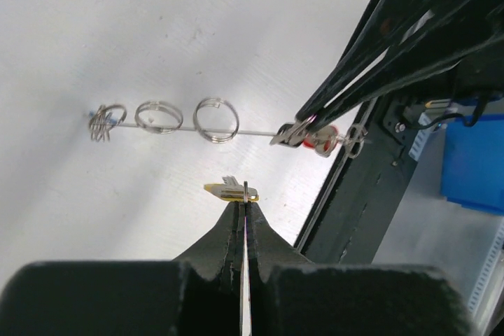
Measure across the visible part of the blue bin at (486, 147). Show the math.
Real size ≈ 14.8 cm
Opposite edges: (491, 115), (491, 213)
Size in pixels = 213 − 115 = 98 px
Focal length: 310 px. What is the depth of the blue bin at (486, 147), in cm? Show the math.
Depth = focal length × real size ÷ size in pixels = 310 × 14.8 ÷ 98 = 46.8 cm
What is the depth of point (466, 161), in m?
0.49
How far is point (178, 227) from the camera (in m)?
0.33
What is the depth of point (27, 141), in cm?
26.1
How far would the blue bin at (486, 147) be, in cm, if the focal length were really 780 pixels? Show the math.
Depth = focal length × real size ÷ size in pixels = 780 × 14.8 ÷ 98 = 117.8 cm
